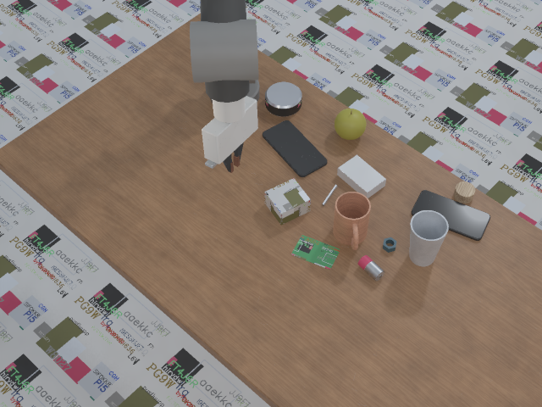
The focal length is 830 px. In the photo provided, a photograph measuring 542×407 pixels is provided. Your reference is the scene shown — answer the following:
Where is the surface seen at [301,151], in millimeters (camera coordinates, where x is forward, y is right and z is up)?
(1830, 66, 115)

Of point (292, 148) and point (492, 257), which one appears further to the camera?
point (292, 148)

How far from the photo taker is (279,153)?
1.829 metres

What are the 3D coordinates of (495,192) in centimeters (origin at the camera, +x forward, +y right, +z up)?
(284.2, 76.9, 3.6)

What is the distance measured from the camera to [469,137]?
9.827ft

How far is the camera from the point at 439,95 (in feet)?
10.254

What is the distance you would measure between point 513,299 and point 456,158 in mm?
1388

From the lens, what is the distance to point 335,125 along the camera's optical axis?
1.833m

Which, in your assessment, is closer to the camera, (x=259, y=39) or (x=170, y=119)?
(x=170, y=119)

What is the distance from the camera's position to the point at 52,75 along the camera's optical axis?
3214 mm

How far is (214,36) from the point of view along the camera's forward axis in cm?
119.7

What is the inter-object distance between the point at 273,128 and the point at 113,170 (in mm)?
369

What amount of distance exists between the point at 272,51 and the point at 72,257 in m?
1.167

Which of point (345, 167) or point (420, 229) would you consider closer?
point (420, 229)

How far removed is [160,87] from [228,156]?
2.171 feet

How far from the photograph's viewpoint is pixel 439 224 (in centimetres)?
161.6

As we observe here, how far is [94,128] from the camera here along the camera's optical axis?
189.0 cm
